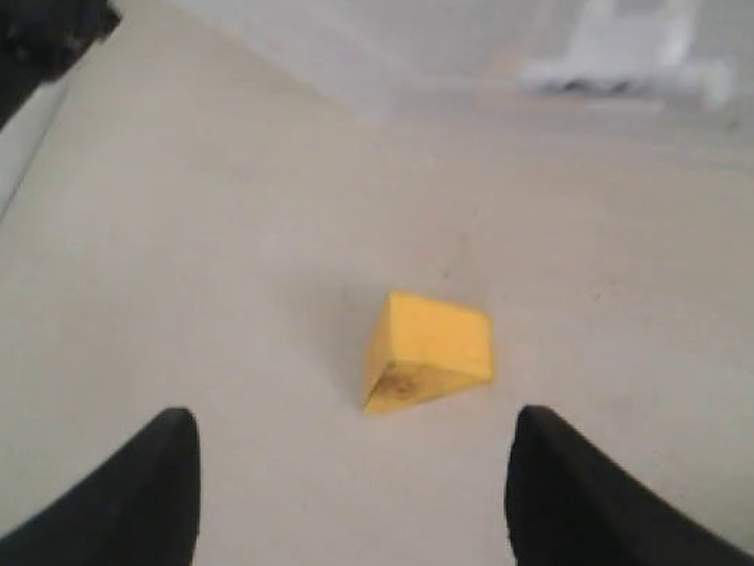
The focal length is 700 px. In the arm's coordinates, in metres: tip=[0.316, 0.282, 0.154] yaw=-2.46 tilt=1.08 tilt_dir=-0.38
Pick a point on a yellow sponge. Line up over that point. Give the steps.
Yellow sponge: pixel (429, 350)
Going straight down, the gripper lands at: (676, 558)
Offset right in the picture ~ -0.064 m
Offset up in the picture ~ 0.076 m
Picture right, in the arm's axes = (cos(yaw), sin(yaw)) = (cos(-2.46), sin(-2.46)) = (-0.777, -0.630)
Picture up, in the arm's axes = (-sin(yaw), cos(yaw)) = (0.630, -0.777)
Move = offset right * picture right + offset up * picture up = -0.064 * (-0.777, -0.630) + 0.076 * (0.630, -0.777) = (0.098, -0.019) m
New position = tip + move = (0.316, 0.282) + (0.098, -0.019) = (0.414, 0.263) m
Distance to move = sqrt(0.098**2 + (-0.019)**2) = 0.100 m
Lined up to begin with (within 0.02 m)? 0.100 >= 0.02, so no
